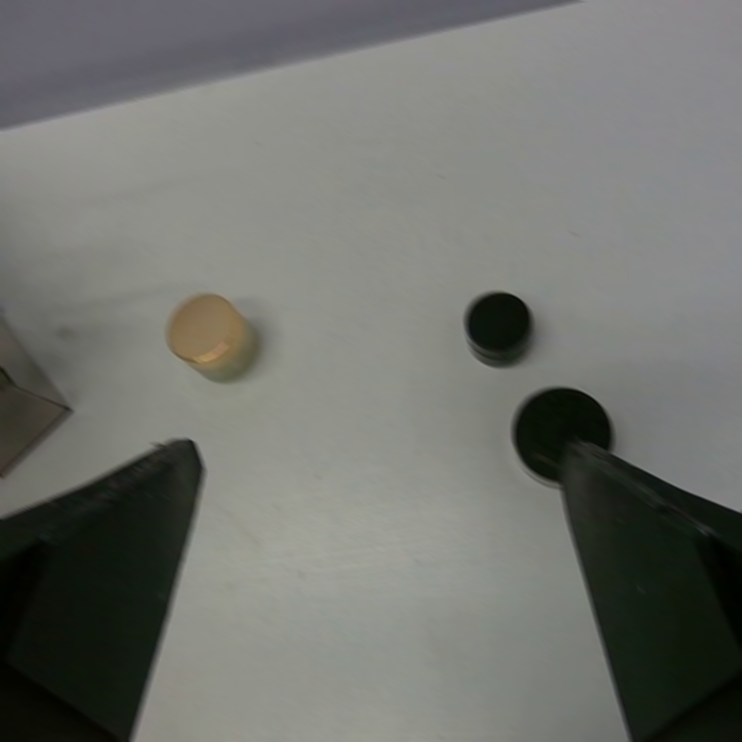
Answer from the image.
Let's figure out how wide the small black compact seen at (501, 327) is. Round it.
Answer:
0.04 meters
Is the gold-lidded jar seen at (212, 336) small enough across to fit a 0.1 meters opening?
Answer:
Yes
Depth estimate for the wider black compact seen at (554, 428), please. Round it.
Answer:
0.39 meters or so.
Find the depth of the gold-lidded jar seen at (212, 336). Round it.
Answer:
Looks like 0.45 meters.
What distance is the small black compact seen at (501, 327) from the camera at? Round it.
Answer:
0.42 meters or so.
